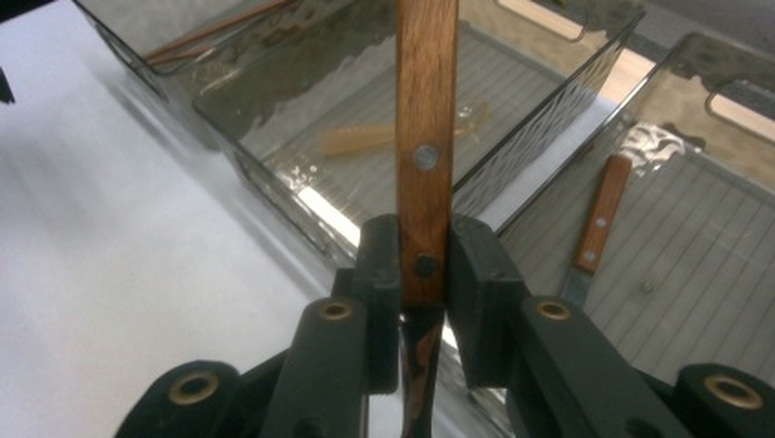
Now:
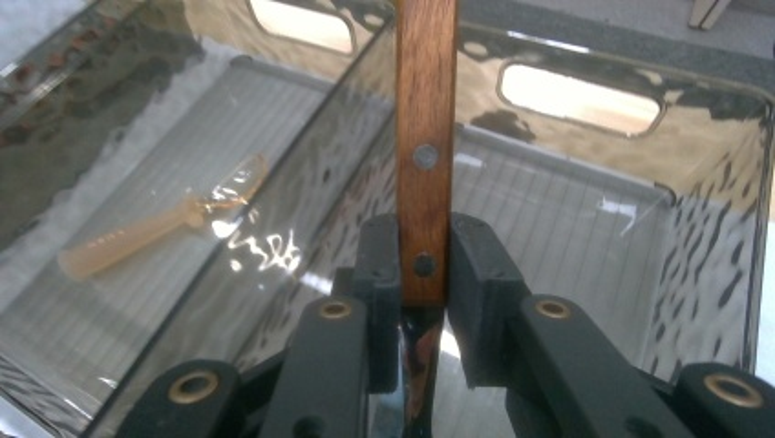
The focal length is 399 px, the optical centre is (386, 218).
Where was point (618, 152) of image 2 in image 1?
out of view
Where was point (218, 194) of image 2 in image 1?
hidden
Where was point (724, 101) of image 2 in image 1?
out of view
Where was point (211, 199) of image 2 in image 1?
hidden
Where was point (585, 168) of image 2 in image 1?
[762, 191]
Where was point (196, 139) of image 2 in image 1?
hidden
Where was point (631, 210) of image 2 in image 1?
out of view
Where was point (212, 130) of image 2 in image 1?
hidden
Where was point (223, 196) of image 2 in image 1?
hidden
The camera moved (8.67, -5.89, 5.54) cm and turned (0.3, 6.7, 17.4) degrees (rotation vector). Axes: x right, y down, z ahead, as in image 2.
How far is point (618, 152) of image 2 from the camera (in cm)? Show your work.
Match in image 1: out of view, so can't triangulate
Depth by eye ≈ 23.2 cm
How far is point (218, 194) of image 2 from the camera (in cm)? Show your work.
Match in image 1: hidden, so can't triangulate
Depth by eye ≈ 25.5 cm
